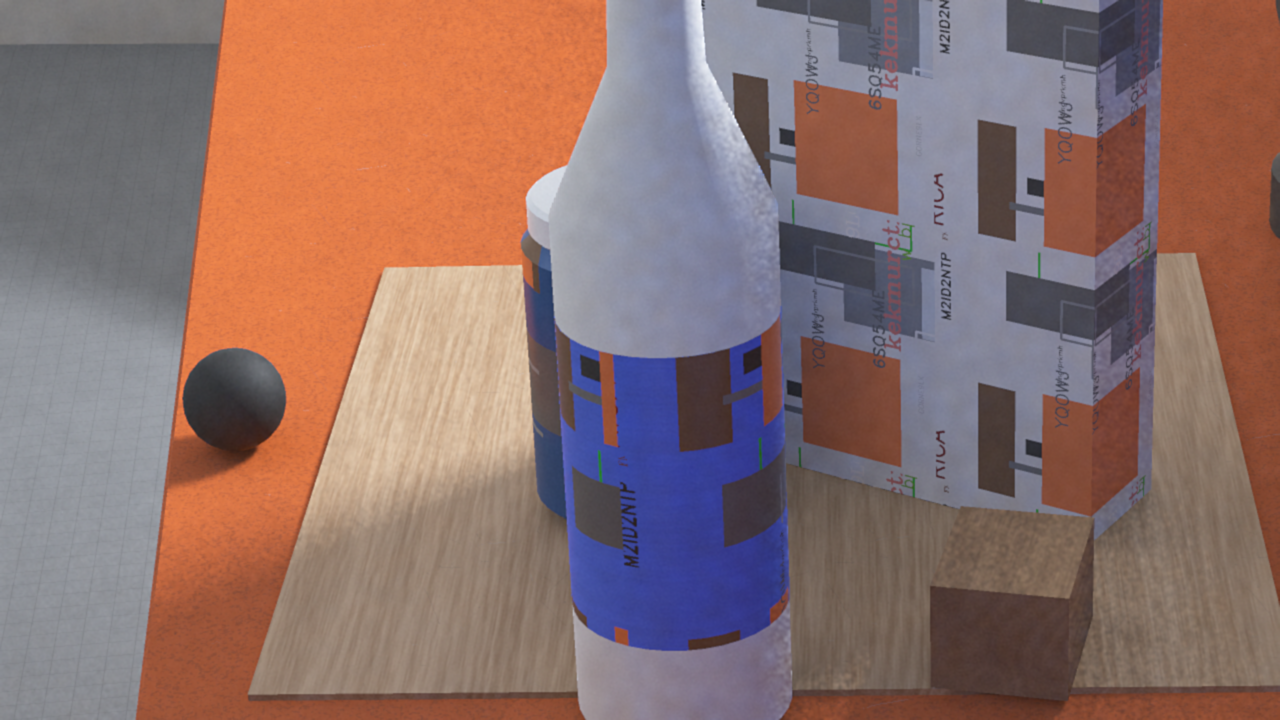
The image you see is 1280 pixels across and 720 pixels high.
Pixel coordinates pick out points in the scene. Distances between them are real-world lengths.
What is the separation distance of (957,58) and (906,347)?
124 mm

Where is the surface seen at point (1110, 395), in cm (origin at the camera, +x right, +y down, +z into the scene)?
(17.7, 1.3, 122.6)

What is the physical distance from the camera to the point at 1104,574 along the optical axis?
1.220 meters

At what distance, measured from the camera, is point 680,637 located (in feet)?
3.614

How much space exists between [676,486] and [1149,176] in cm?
25.0

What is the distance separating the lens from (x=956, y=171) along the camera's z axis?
47.63 inches

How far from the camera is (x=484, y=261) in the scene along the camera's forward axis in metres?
1.520

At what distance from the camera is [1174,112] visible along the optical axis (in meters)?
1.652

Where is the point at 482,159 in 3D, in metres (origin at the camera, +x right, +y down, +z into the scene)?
(-0.079, -0.101, 1.636)

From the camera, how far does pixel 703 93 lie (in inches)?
41.20

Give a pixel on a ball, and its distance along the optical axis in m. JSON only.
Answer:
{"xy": [234, 399], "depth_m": 1.326}

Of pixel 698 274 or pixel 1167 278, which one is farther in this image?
pixel 1167 278

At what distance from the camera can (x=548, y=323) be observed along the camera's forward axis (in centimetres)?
123.3

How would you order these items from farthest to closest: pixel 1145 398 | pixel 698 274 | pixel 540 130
1. pixel 540 130
2. pixel 1145 398
3. pixel 698 274

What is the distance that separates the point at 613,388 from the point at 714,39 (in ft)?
0.754

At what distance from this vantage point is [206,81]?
12.519 ft

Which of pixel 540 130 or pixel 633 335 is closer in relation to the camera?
pixel 633 335

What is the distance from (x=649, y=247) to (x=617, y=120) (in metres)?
0.042
